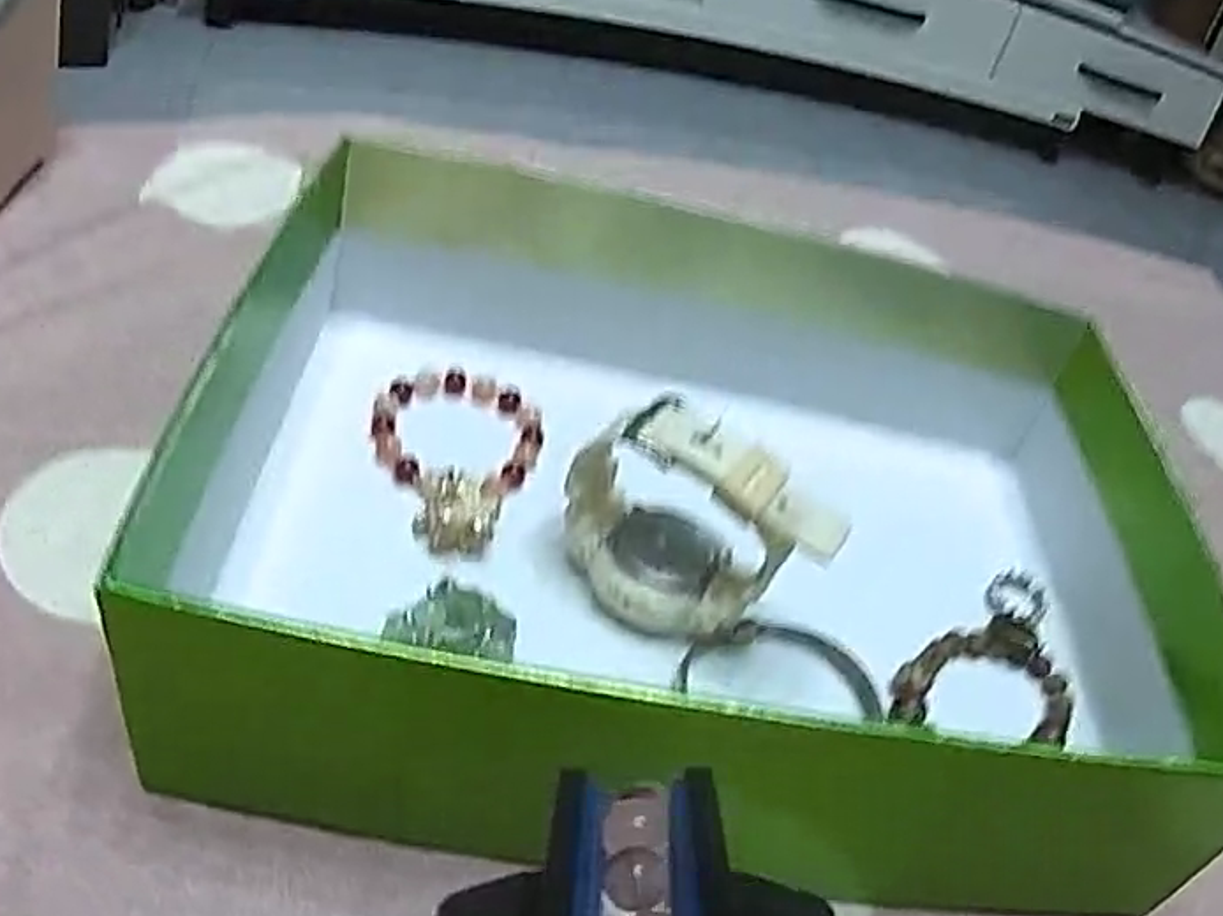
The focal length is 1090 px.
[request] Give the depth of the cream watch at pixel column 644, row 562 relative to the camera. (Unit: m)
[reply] 0.309 metres.
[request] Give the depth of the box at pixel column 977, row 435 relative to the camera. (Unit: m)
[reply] 0.411 metres.
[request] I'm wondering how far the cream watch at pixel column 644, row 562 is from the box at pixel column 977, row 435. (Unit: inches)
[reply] 6.8 inches.
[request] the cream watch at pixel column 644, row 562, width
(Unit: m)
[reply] 0.065 metres.
